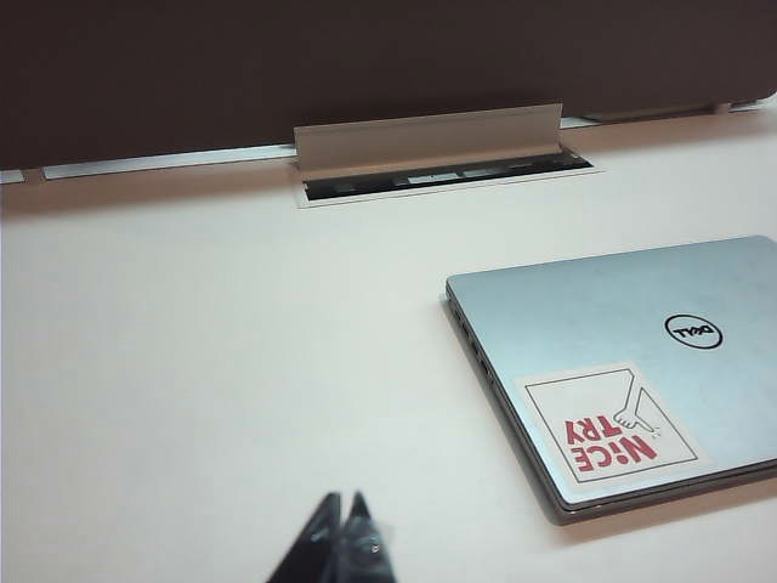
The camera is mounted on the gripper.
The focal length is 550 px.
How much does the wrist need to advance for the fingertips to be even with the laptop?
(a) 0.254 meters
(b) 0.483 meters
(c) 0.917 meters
(a)
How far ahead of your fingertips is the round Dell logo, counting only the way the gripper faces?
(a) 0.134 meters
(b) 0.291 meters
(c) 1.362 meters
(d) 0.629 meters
(b)
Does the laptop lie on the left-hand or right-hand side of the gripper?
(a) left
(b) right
(b)
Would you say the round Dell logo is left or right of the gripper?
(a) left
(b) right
(b)
